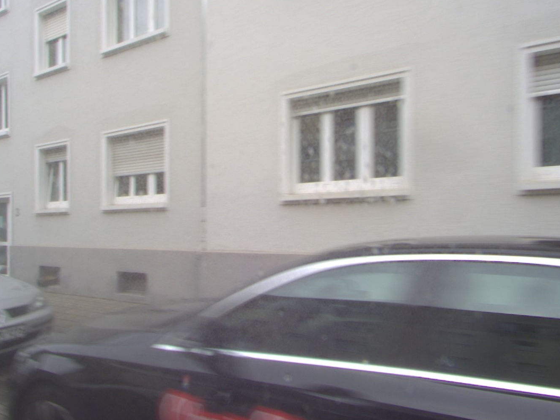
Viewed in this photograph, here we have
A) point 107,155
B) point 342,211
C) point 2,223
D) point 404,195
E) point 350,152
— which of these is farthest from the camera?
point 350,152

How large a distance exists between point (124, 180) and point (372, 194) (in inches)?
220

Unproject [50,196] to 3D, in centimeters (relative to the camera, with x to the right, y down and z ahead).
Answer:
(-554, -31, 962)

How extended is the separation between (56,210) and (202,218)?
13.6 feet

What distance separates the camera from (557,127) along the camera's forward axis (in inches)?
848

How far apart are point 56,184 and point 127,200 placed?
2.81m

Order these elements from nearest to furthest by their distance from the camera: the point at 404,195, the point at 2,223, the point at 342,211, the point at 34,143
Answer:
the point at 404,195 < the point at 342,211 < the point at 34,143 < the point at 2,223

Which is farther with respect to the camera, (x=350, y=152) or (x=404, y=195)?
(x=350, y=152)

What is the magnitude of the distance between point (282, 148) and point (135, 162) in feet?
11.7

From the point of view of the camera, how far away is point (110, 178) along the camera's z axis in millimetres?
8450

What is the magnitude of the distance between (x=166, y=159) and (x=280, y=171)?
2513mm

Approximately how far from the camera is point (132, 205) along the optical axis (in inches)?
309

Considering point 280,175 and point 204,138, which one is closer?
point 280,175

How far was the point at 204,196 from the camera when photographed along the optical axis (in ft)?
22.8

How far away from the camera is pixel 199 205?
23.6 ft

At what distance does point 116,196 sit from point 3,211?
203 inches

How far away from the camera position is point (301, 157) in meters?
6.36

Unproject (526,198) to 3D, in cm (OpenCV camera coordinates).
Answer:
(271, -12, 485)

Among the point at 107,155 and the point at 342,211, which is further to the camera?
the point at 107,155

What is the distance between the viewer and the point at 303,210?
19.9 feet

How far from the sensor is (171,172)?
24.7 feet

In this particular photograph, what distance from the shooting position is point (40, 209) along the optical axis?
9.24 meters

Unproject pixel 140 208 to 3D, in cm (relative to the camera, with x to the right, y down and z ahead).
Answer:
(-268, -3, 777)
